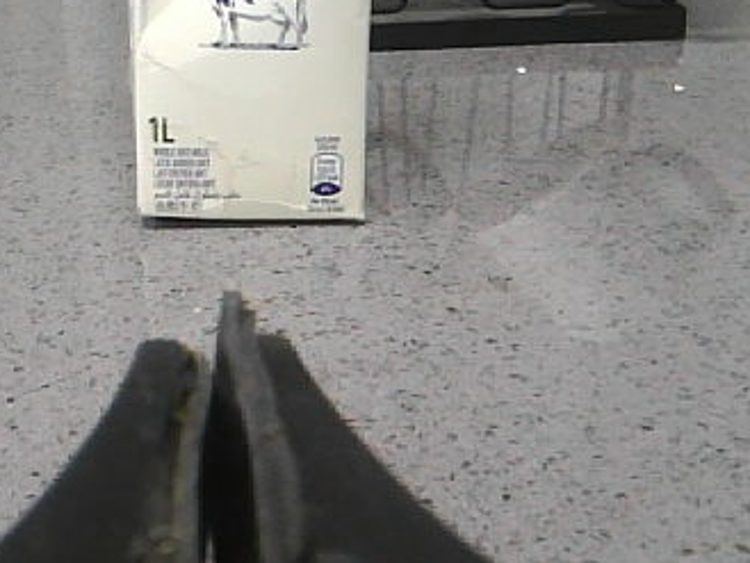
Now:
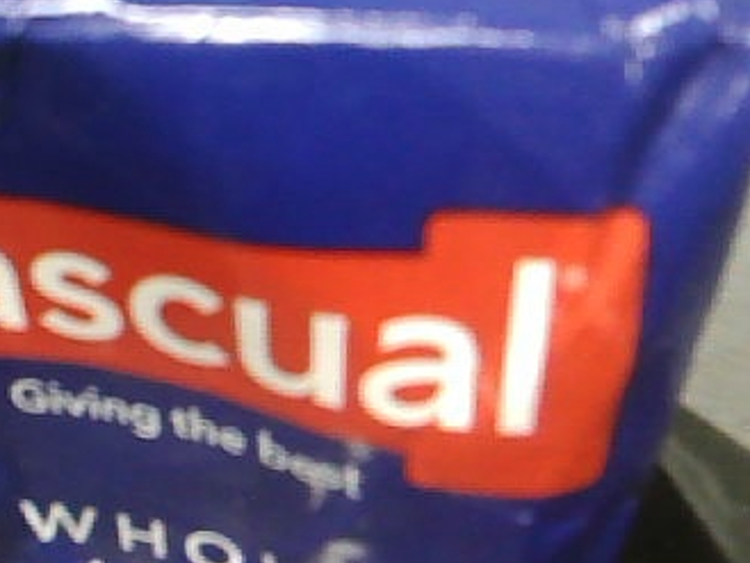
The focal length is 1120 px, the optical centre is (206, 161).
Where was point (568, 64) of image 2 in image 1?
out of view
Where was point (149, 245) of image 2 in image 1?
out of view
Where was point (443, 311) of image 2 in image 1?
out of view
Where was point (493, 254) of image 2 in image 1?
out of view
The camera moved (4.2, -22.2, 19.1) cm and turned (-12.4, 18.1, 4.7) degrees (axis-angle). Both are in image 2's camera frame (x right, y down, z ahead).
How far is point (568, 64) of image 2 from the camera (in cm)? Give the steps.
Same point in image 1: out of view, so can't triangulate
Estimated depth ≈ 5.4 cm
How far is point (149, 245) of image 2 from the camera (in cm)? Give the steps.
Same point in image 1: out of view, so can't triangulate
Estimated depth ≈ 6.2 cm
